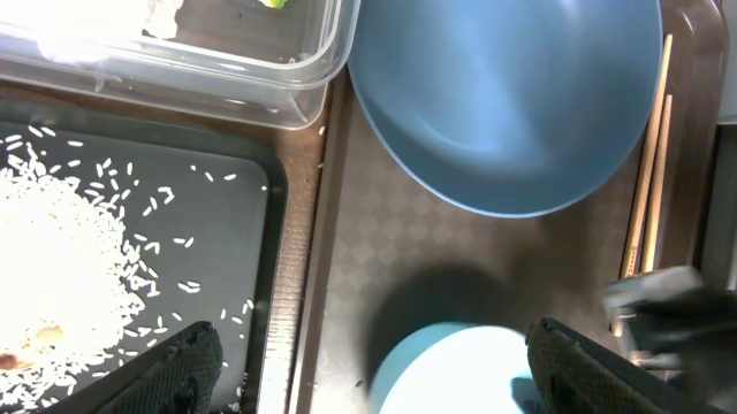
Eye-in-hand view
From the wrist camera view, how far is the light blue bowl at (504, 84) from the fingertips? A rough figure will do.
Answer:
Approximately 227 mm.
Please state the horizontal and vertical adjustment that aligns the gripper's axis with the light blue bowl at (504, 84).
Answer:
Right: 94 mm, up: 35 mm.
